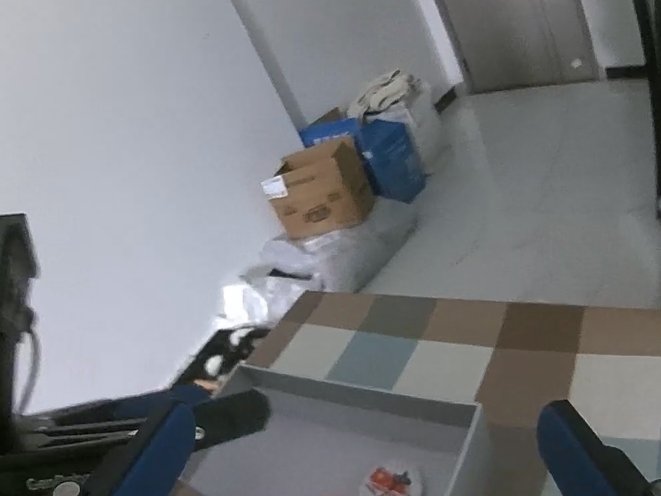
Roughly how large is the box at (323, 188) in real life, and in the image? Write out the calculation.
Real size: about 29.3 cm
Edge pixels: (274, 208), (365, 173)
Size in pixels = sqrt((365 - 274)^2 + (208 - 173)^2) = 97 px
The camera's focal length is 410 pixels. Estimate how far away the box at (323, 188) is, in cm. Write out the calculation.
Depth = focal length * real size / size in pixels = 410 * 29.3 / 97 = 123.8 cm
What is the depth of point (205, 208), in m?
1.099
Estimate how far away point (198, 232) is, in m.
1.089
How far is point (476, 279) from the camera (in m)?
1.017
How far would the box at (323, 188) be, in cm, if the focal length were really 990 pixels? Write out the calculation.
Depth = focal length * real size / size in pixels = 990 * 29.3 / 97 = 299.0 cm
